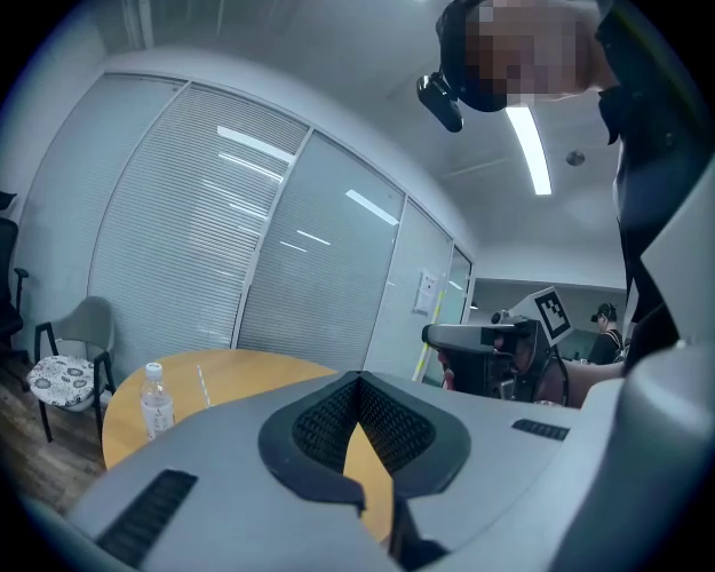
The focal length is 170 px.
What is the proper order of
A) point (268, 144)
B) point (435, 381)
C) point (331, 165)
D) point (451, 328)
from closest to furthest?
point (451, 328)
point (268, 144)
point (331, 165)
point (435, 381)

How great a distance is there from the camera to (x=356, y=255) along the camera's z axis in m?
1.394

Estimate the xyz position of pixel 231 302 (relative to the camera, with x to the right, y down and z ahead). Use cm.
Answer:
(-77.7, 10.4, 92.6)

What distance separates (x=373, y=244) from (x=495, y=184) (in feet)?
7.782

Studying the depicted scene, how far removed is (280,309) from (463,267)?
2.744 m

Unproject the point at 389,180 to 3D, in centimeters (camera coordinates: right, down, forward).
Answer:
(31.4, -103.2, 151.3)

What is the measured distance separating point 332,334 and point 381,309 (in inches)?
20.71

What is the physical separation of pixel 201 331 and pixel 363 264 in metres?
1.258

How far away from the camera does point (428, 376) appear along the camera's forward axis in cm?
222.5

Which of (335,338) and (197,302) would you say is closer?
(197,302)

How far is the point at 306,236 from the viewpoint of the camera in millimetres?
1155

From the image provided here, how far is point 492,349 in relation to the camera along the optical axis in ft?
0.512

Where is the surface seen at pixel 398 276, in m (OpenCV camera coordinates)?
(0.409, -0.096, 1.686)

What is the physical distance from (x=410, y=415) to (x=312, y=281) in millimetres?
1195

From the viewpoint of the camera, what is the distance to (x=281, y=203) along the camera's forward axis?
3.413 ft

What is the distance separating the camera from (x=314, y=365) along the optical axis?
0.965 metres

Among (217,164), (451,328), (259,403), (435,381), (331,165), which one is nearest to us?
(259,403)

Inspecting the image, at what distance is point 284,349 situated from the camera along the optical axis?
112.9 centimetres

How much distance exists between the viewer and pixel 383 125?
4.797ft

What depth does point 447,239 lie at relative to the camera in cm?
220.0

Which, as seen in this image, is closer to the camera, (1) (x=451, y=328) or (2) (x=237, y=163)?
(1) (x=451, y=328)

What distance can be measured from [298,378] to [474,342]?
32.09 inches

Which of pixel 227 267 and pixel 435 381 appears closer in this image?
pixel 227 267
